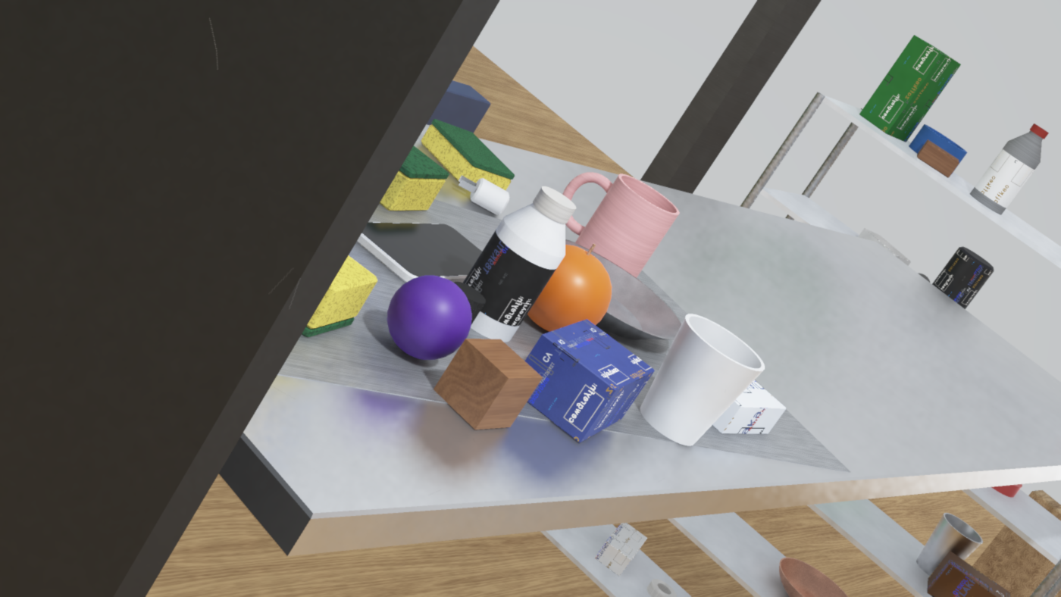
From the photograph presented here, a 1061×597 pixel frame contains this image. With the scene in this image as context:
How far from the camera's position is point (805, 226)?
7.650 ft

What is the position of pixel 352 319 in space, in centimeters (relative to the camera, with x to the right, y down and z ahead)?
(-11.8, 1.4, 101.0)

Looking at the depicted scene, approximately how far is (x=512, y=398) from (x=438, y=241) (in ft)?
0.93

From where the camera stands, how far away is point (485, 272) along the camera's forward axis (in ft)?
3.70

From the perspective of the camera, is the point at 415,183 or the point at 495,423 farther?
the point at 415,183

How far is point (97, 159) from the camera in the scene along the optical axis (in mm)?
712

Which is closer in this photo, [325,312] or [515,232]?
[325,312]

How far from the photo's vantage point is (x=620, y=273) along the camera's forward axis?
1421 mm

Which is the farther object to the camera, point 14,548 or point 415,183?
point 415,183

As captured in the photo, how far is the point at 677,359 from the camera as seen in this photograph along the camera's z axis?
115.6 cm

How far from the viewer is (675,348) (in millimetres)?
1161

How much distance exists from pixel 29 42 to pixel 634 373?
50.7 centimetres

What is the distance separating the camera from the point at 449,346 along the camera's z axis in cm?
100.7

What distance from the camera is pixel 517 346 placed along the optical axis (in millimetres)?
1157

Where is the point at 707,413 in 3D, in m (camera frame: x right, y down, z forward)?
(0.135, 0.087, 1.159)

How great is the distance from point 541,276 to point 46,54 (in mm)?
470

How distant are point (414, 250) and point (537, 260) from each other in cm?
12.1

